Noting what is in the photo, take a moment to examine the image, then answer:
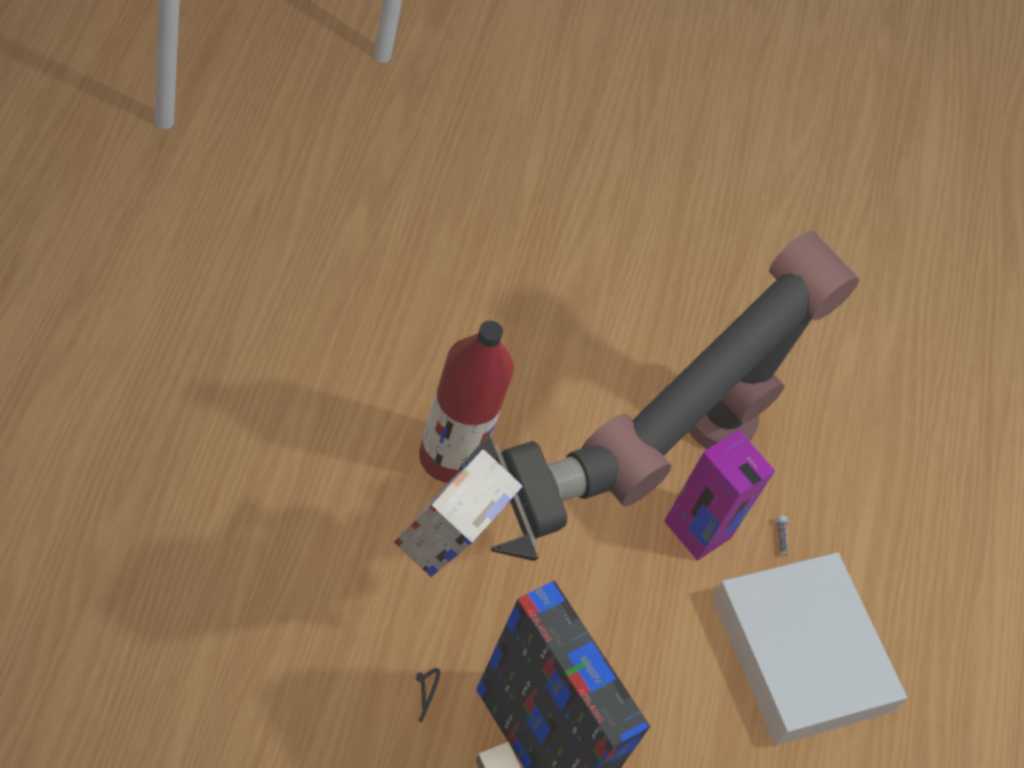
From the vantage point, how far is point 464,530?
1931mm

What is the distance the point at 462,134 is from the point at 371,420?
1.834ft

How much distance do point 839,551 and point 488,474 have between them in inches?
26.20

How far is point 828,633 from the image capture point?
2.26 m

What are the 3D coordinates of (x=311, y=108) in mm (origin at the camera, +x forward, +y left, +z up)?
(2645, 313, 430)

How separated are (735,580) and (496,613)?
325mm

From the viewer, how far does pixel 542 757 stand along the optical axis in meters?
2.06

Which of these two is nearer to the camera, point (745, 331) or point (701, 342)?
point (745, 331)

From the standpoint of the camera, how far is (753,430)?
2435mm

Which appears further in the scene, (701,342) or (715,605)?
(701,342)

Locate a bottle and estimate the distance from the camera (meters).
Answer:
(466,401), 2.157 meters

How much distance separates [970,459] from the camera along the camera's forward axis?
8.292ft

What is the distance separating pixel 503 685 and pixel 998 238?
1231mm

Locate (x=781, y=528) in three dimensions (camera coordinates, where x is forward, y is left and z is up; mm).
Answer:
(2380, -378, -203)

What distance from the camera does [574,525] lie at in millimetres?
2332

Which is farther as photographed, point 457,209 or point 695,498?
point 457,209

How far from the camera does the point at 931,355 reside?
103.19 inches

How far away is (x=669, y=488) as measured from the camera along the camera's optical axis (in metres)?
2.40
